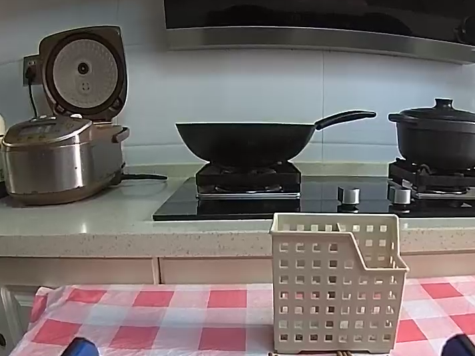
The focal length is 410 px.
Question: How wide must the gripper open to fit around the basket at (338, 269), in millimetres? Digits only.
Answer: 141

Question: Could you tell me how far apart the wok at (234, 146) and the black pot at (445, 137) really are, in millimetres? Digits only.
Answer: 455

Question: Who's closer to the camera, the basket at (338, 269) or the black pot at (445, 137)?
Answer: basket

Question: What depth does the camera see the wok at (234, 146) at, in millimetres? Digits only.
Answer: 812

